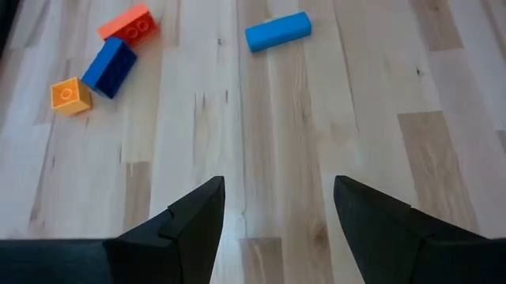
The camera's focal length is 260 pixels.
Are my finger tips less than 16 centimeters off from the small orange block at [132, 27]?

nope

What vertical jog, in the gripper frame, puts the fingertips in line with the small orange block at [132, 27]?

8.5 centimeters up

